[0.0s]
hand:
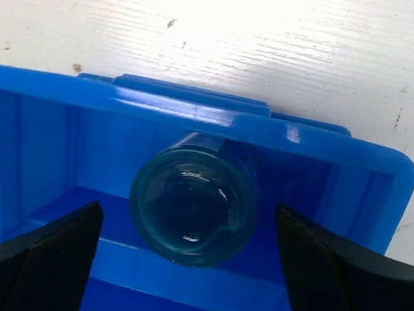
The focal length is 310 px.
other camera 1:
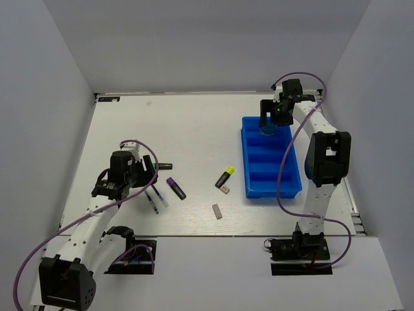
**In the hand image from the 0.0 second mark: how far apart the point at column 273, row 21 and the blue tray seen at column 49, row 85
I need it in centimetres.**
13.3 cm.

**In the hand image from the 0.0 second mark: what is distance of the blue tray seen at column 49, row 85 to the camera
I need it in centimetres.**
13.8 cm.

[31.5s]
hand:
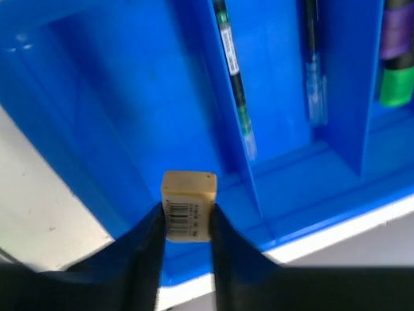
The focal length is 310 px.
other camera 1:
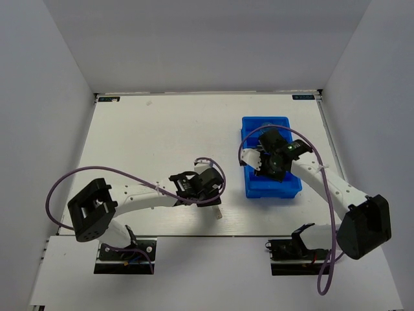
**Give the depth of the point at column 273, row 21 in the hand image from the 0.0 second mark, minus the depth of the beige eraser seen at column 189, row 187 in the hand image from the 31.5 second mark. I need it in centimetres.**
6.1 cm.

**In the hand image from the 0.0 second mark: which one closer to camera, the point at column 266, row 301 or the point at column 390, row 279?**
The point at column 390, row 279.

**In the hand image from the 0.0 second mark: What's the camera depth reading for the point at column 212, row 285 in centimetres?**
24.5 cm.

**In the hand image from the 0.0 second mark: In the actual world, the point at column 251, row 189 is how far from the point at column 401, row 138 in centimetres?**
11.7 cm.

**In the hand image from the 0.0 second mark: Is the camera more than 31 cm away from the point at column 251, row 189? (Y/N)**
N.

